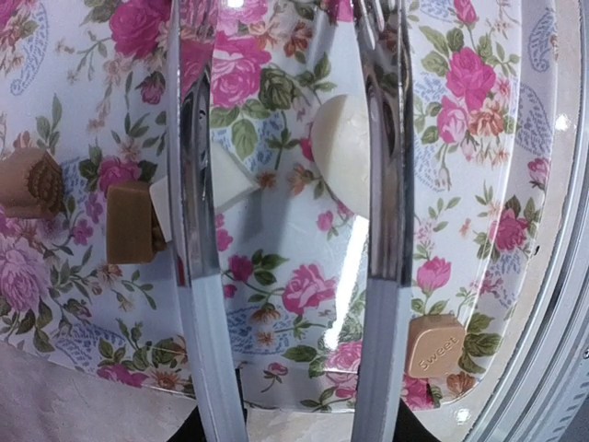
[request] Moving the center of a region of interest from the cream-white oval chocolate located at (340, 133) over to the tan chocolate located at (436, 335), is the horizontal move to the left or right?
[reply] right
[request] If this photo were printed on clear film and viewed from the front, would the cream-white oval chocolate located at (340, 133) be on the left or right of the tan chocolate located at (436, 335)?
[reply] left
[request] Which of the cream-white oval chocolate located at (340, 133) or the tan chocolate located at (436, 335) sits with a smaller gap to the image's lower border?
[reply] the tan chocolate
